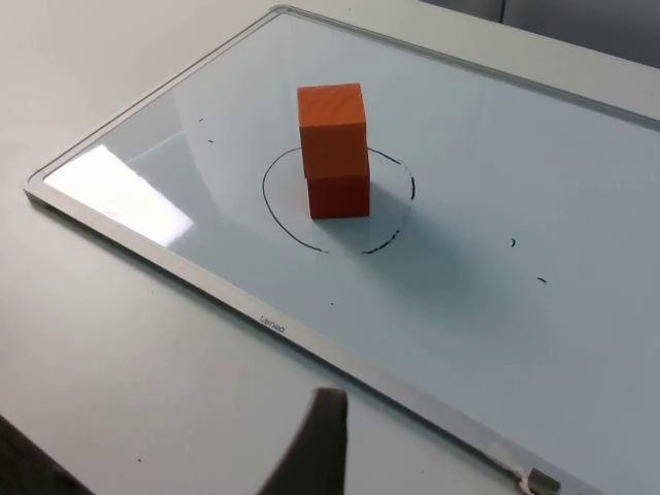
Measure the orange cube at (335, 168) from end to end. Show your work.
True size ≈ 10.6 cm
Opposite edges: (330, 86), (338, 217)
Size in the image = √((338 - 330)² + (217 - 86)²) = 131 px
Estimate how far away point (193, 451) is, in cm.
40.4
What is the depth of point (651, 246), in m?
0.494
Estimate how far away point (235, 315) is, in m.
0.474
